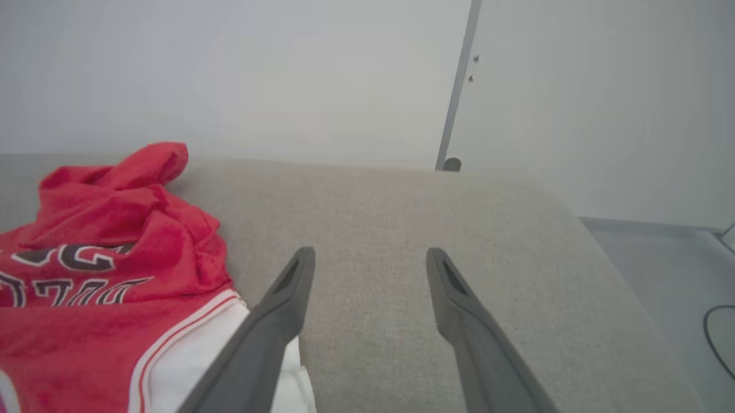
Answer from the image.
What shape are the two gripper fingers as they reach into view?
They are long and narrow, tapering toward rounded tips.
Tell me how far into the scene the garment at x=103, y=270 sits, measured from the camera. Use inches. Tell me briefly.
Depth: 9.1in.
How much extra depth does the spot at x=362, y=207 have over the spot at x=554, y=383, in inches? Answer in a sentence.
Depth difference is 5.7in.
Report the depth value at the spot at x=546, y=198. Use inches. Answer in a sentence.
It's about 16.7in away.
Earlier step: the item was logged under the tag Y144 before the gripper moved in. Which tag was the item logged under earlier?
It was logged under the tag Y144.
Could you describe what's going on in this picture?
A robot gripper with two dark grey fingers is open above a grey-beige surface. A crumpled red and white piece of clothing with printed lettering lies on the left, and plain pale walls or panels stand behind the surface.
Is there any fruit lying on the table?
No, there isn't any.
